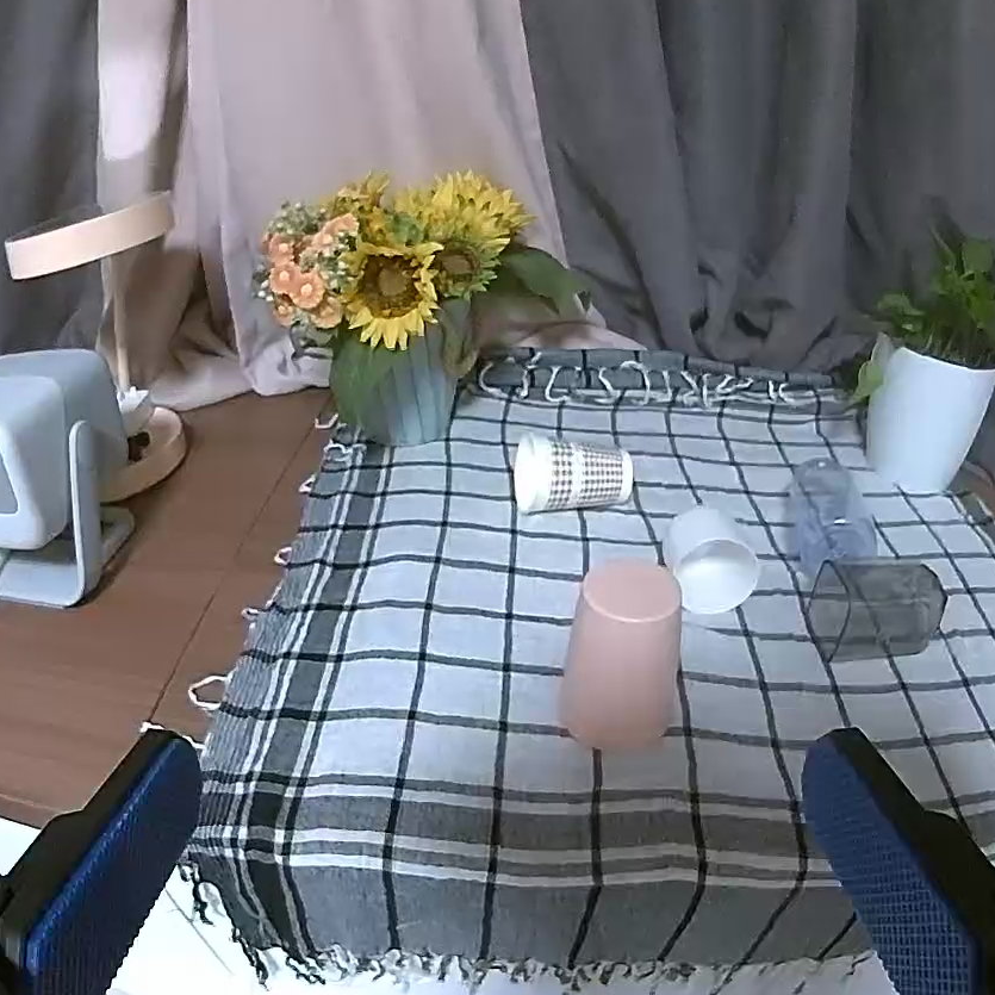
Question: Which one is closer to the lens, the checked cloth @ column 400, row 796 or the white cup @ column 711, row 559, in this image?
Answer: checked cloth

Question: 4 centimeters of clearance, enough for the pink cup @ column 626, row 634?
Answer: no

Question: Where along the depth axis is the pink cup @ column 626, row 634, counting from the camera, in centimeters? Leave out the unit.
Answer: 39.3

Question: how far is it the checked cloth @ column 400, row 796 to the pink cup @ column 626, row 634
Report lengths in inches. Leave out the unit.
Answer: 6.4

